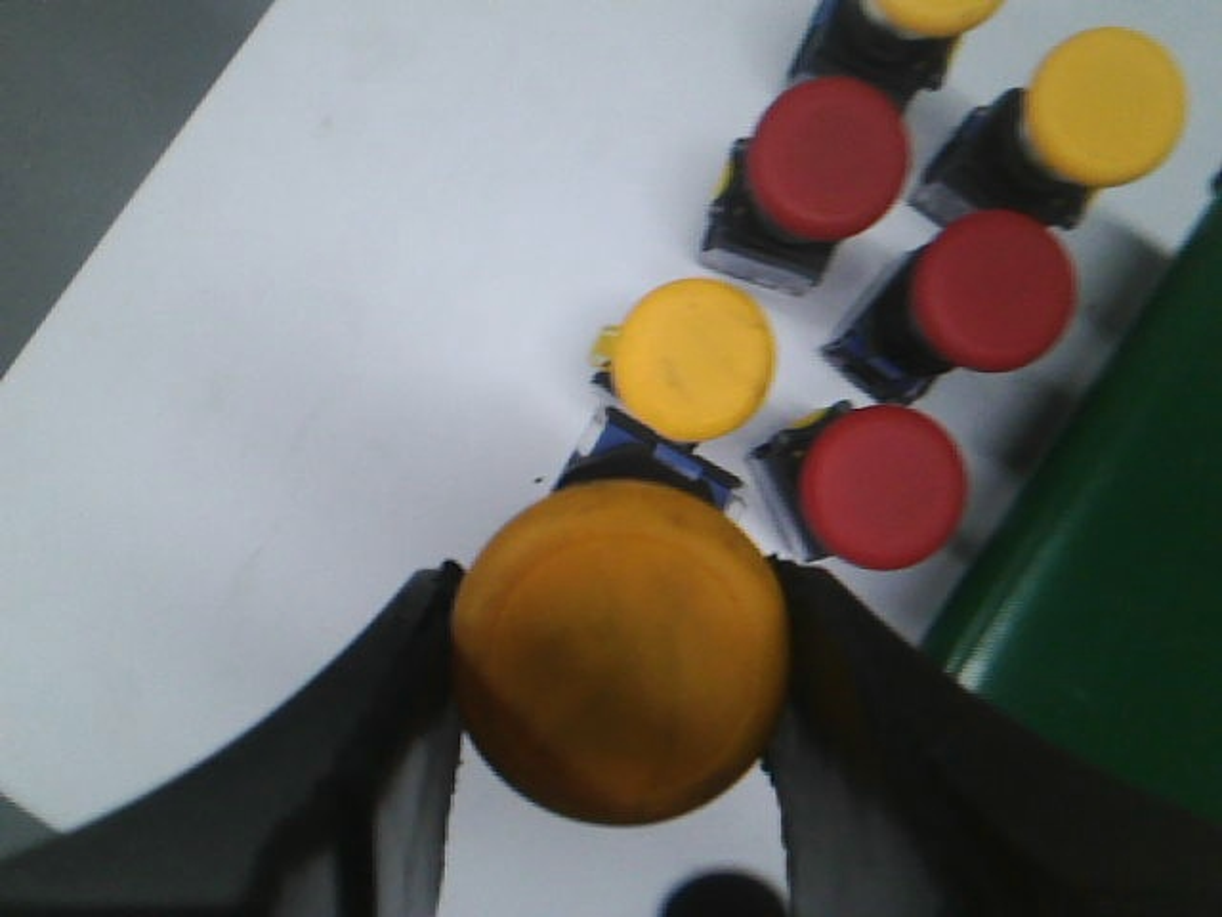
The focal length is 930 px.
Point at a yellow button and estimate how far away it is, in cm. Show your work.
Pixel: (621, 629)
Edge pixels: (620, 480), (620, 822)
Size in pixels = 822 − 480 = 342 px
Actual size ≈ 3.9 cm
Depth = focal length × actual size / size in pixels = 930 × 3.9 / 342 = 10.6 cm
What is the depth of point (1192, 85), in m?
0.306
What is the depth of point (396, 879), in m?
0.087
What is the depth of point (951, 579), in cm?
29.3
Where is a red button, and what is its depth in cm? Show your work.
Pixel: (829, 144)
Edge pixels: (791, 233), (865, 85)
Size in pixels = √((865 − 791)² + (233 − 85)²) = 165 px
Actual size ≈ 4.0 cm
Depth = focal length × actual size / size in pixels = 930 × 4.0 / 165 = 22.5 cm
